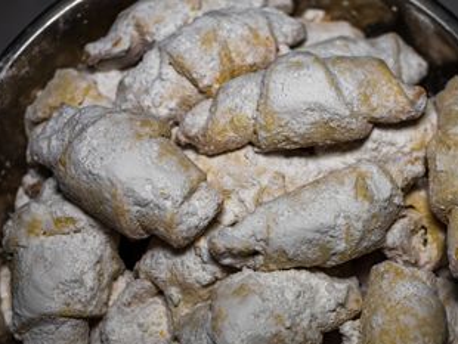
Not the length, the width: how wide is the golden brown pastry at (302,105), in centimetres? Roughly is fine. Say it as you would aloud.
Four centimetres
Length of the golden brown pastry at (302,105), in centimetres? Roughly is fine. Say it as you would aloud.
Nine centimetres
